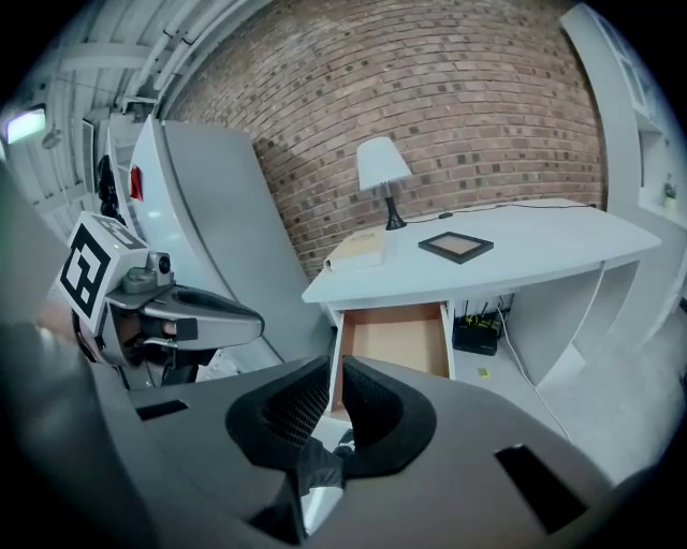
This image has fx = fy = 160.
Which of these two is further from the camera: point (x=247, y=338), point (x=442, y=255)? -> Looks like point (x=442, y=255).
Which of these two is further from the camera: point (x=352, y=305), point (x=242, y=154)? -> Looks like point (x=242, y=154).
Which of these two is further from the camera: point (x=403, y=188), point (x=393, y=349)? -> Looks like point (x=403, y=188).
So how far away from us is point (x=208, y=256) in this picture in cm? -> Around 47.7cm.
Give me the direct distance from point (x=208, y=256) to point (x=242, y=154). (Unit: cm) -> Roughly 56.0cm.
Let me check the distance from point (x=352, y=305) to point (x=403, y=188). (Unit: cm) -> 62.4cm
